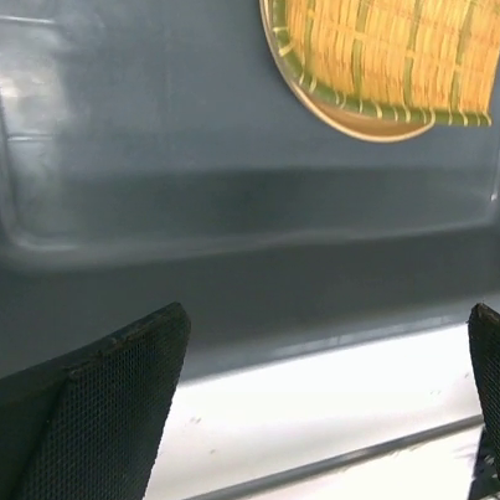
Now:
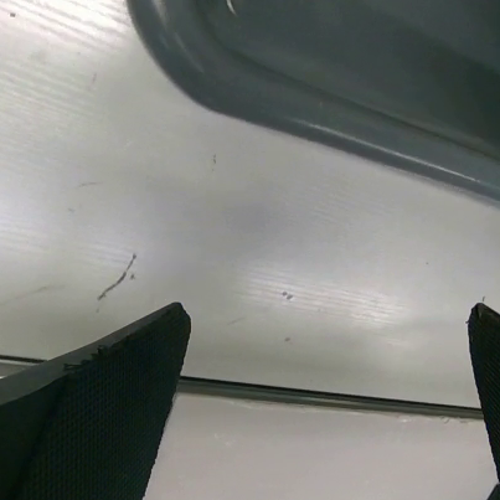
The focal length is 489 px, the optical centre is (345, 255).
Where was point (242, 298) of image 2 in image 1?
hidden
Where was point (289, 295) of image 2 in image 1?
[198, 419]
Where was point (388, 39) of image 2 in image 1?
[192, 188]
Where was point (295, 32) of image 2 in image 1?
[100, 224]
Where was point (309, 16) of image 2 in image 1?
[106, 205]
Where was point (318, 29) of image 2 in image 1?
[119, 211]
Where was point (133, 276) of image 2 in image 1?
hidden
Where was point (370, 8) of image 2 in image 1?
[161, 172]
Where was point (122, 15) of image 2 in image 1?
out of view
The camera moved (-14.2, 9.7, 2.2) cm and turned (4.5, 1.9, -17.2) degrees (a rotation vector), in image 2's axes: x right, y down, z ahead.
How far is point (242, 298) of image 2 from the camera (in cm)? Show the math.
Same point in image 1: hidden, so can't triangulate
Depth by eye ≈ 37.4 cm
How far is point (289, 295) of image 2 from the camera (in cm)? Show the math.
Same point in image 1: (198, 419)
Lens distortion: small
With the camera's turn undone = (198, 419) rotated by (-4.5, -1.9, 17.2) degrees = (127, 409)
Parallax in x = 127 − 289 = -162 px
Pixels from centre = 127 − 345 = -218 px
Depth = (focal length × move right − pixels from centre × move ahead) / parallax = (489 × (-14.2) − (-218) × 2.2) / (-162) = (-6943.8 − (-479.6)) / (-162) = -6464.2 / (-162) = 39.9 cm
